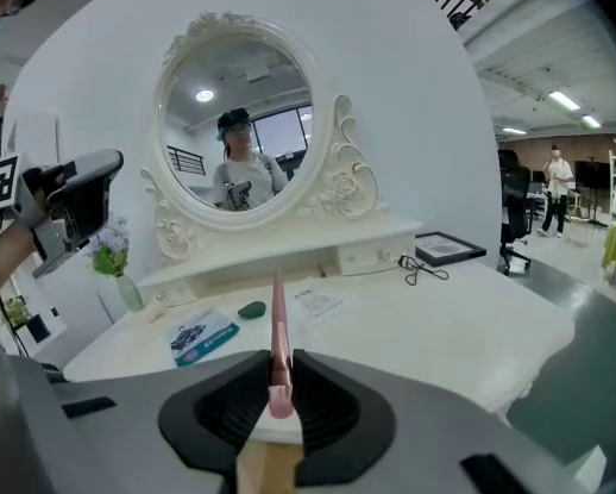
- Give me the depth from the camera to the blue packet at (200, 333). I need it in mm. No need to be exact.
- Relative to the camera, the blue packet at (200, 333) sits at a depth of 263 mm.
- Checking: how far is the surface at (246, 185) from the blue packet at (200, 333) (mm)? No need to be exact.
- The distance separating the surface at (246, 185) and the blue packet at (200, 333) is roughly 687 mm.
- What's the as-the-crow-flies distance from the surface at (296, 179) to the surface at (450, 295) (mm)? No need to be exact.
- The vector from the surface at (296, 179) to the surface at (450, 295) has a length of 408 mm.
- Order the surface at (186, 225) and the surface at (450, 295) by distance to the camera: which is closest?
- Comparing the surface at (186, 225) with the surface at (450, 295), the nearer to the camera is the surface at (450, 295).
